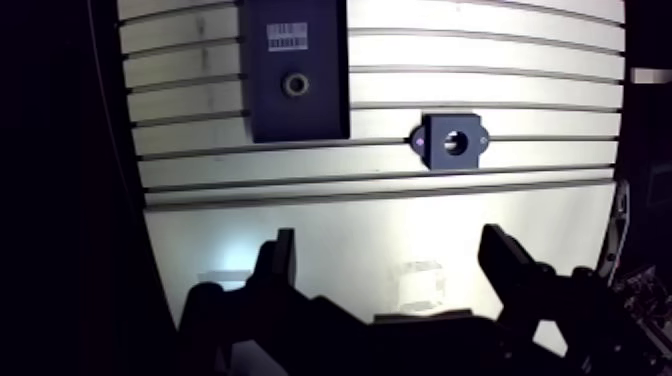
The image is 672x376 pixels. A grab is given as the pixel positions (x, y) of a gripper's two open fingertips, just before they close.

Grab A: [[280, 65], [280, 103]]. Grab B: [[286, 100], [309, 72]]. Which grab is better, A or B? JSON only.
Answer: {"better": "B", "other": "slips"}

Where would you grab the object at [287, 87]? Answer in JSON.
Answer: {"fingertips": [[276, 75], [314, 93]]}

